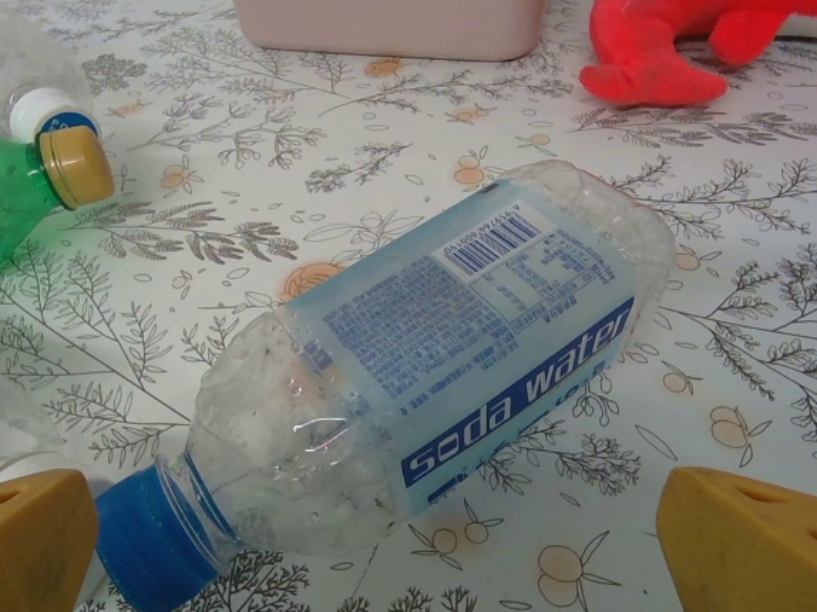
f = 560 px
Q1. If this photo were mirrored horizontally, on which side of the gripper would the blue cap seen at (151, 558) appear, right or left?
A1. Right.

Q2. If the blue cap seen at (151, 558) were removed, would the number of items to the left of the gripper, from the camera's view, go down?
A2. Yes.

